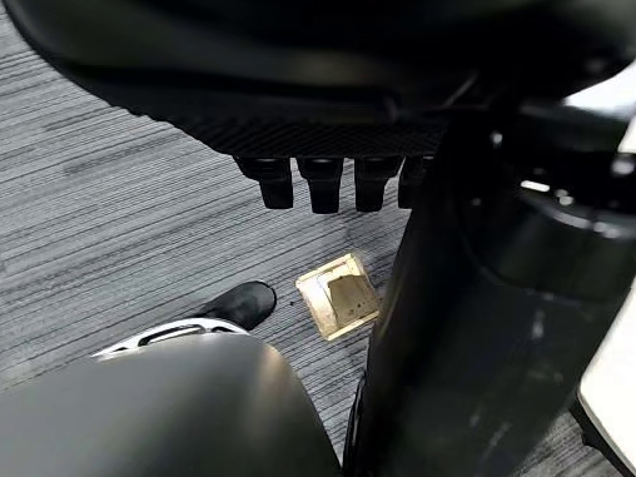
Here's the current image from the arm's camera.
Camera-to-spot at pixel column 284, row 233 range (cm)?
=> Approximately 61.5 cm.
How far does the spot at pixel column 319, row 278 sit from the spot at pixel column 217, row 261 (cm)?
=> Approximately 15.9 cm.
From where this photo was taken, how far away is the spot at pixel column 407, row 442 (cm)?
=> Approximately 6.6 cm.
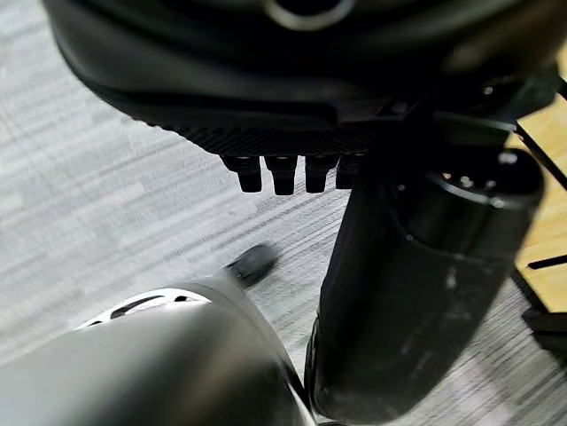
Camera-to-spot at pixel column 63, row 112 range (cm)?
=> Approximately 73.9 cm.
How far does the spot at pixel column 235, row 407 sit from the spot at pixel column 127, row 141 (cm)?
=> Approximately 79.7 cm.
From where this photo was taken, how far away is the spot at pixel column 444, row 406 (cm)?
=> Approximately 55.9 cm.
